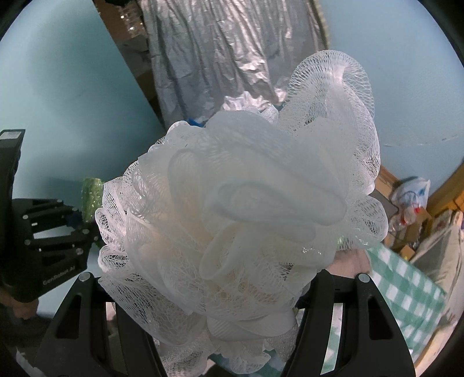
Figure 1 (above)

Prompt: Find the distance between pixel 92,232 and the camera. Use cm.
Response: 12.2 cm

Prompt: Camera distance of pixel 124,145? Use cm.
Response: 39.8 cm

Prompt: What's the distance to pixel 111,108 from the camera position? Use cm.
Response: 31.8 cm

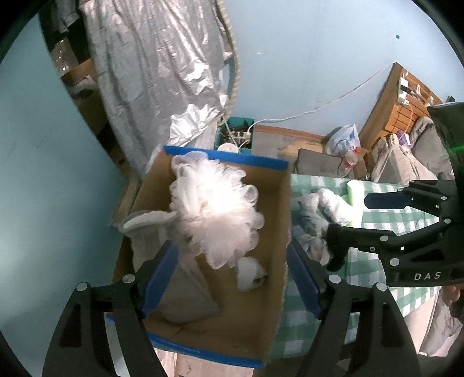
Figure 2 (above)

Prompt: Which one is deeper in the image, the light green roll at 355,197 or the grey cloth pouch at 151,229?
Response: The light green roll

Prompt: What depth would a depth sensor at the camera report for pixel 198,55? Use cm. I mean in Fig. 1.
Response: 34.9 cm

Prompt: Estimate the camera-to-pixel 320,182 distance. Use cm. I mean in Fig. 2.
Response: 37.7 cm

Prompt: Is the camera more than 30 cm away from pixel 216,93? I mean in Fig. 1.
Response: Yes

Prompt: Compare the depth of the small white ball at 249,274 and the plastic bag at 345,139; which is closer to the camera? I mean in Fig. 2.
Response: The small white ball

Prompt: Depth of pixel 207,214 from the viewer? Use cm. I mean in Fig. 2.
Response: 23.8 cm

